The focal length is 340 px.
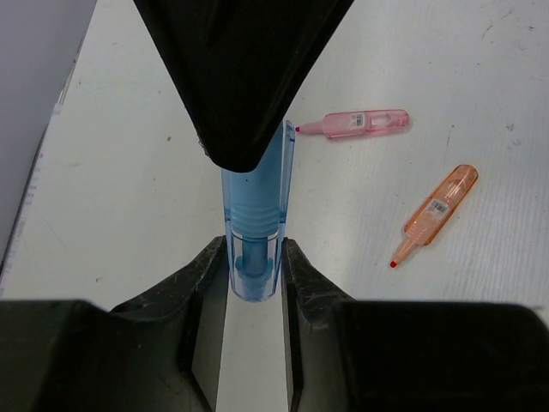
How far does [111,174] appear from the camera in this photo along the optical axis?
462 millimetres

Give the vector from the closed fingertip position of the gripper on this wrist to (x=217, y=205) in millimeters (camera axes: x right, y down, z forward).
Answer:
(-54, -21, 249)

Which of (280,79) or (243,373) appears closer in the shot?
(280,79)

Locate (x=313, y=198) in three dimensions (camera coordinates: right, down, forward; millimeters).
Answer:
(49, -11, 361)

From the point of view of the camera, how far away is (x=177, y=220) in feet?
1.355

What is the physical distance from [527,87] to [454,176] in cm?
10.8

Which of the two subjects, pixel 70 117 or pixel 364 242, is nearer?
pixel 364 242

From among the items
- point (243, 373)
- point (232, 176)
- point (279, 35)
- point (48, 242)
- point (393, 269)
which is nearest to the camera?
point (279, 35)

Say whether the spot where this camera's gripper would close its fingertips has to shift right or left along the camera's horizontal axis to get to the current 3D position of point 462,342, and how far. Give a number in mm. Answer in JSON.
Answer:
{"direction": "right", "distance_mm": 24}

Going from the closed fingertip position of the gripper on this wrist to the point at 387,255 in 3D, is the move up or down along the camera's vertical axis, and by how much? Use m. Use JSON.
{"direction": "down", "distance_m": 0.028}

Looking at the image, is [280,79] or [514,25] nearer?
[280,79]

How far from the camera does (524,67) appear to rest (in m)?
0.314

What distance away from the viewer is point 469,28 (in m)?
0.336

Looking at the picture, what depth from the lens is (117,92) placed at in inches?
19.13

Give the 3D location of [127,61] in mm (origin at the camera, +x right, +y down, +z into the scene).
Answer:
(-206, -217, 490)

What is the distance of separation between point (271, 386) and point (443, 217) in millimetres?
236

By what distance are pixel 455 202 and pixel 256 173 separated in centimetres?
25.1

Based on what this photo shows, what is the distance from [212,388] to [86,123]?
0.504 meters

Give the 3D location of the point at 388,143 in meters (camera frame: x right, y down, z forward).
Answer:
(0.123, -0.067, 0.344)

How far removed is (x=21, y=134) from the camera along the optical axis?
20.40 inches

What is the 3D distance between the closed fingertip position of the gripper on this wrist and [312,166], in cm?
23.3

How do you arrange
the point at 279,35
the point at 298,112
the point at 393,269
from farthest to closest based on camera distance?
1. the point at 298,112
2. the point at 393,269
3. the point at 279,35

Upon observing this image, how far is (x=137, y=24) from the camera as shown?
495 mm

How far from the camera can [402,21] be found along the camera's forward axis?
361 millimetres

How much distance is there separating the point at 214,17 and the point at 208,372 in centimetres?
9.1

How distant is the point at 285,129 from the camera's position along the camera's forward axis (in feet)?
0.396

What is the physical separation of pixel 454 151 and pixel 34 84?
0.596 metres
